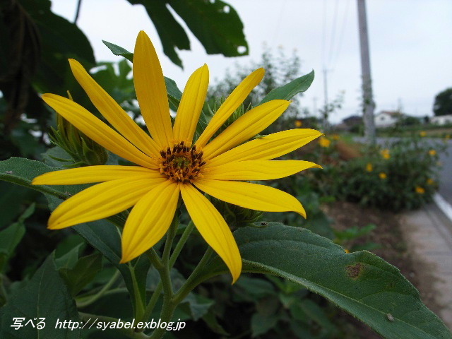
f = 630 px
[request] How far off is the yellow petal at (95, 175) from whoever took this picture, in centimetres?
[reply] 17.4
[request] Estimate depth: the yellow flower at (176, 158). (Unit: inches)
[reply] 7.3
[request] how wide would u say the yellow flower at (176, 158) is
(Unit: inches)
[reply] 3.2
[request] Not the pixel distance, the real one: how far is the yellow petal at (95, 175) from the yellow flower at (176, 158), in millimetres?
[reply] 25
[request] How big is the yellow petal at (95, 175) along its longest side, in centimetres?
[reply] 3.5
